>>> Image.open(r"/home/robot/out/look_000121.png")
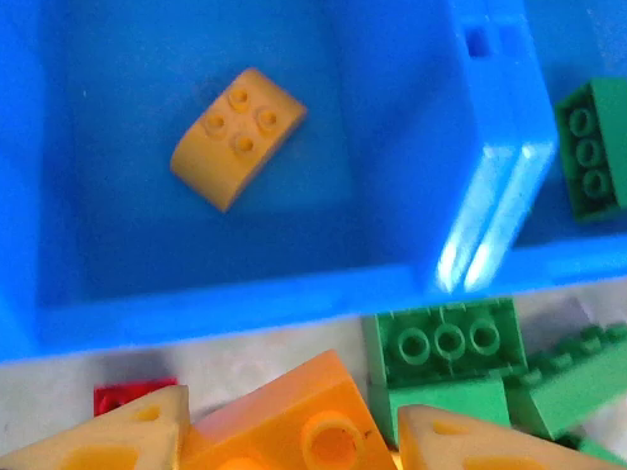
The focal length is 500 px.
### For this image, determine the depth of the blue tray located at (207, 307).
approx. 16.2 centimetres

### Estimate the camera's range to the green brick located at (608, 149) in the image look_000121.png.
approx. 23.0 centimetres

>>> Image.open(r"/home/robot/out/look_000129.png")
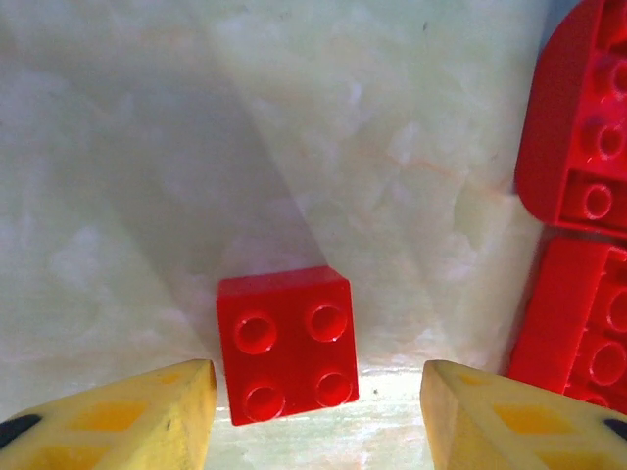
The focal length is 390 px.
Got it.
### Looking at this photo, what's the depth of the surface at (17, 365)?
approx. 9.5 centimetres

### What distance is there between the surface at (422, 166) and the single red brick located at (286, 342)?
approx. 6.4 centimetres

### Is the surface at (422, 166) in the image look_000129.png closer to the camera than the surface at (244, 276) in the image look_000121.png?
yes

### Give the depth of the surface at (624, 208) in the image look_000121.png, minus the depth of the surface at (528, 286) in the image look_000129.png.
10.2 centimetres

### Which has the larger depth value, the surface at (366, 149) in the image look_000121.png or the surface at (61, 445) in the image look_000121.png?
the surface at (366, 149) in the image look_000121.png

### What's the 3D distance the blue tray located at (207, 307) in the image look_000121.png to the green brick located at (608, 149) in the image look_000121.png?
approx. 19.3 centimetres

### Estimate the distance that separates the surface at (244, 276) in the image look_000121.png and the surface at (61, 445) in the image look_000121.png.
approx. 15.2 centimetres

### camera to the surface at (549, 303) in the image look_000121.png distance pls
approx. 24.6 centimetres

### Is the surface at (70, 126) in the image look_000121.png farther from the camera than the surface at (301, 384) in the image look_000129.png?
yes

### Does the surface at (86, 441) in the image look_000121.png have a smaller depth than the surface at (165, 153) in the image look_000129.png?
yes

